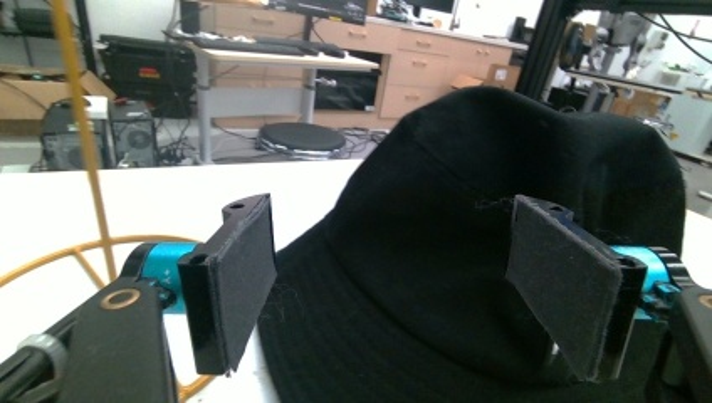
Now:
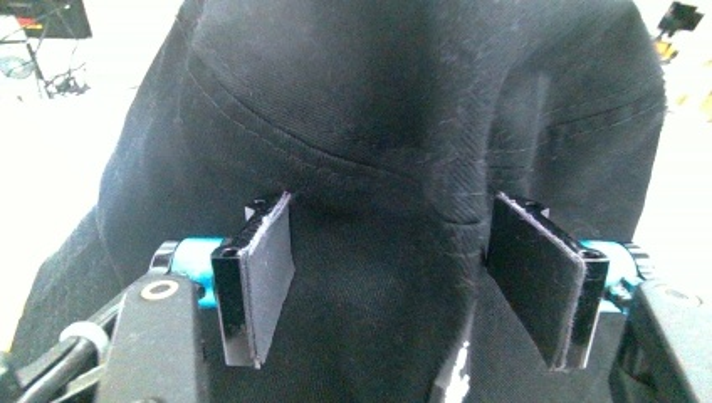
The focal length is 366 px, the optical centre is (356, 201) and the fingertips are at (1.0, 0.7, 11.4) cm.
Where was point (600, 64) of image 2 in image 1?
[638, 161]
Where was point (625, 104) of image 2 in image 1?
[656, 184]
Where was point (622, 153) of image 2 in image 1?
[658, 214]
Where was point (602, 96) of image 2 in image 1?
[640, 178]
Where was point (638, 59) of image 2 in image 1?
[661, 160]
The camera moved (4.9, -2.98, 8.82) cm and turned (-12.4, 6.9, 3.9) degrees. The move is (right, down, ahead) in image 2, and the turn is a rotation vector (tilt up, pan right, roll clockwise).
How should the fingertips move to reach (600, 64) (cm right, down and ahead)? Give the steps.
Match in image 1: (638, 161)
Lens distortion: small, but the parallax is too slight for a reliable depth
Depth by eye ~ 10.8 cm
Right of the camera = (x - centre x) * depth / focal length = (600 - 356) * 10.8 / 366 = 7.2 cm
Down from the camera = (y - centre y) * depth / focal length = (64 - 201) * 10.8 / 366 = -4.0 cm
Offset = (right, down, depth) - fingertips = (7.2, -4.0, 10.8) - (1.0, 0.7, 11.4) = (6.2, -4.7, -0.6) cm
Would closing now pinch that exact spot? no
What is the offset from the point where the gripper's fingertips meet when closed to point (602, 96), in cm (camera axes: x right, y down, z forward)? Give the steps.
Match in image 1: (640, 178)
Lens distortion: small, but the parallax is too slight for a reliable depth
Depth by eye ~ 11.0 cm
Right of the camera = (x - centre x) * depth / focal length = (602 - 356) * 11.0 / 366 = 7.4 cm
Down from the camera = (y - centre y) * depth / focal length = (96 - 201) * 11.0 / 366 = -3.2 cm
Offset = (right, down, depth) - fingertips = (7.4, -3.2, 11.0) - (1.0, 0.7, 11.4) = (6.4, -3.9, -0.4) cm
Would closing now pinch that exact spot? no
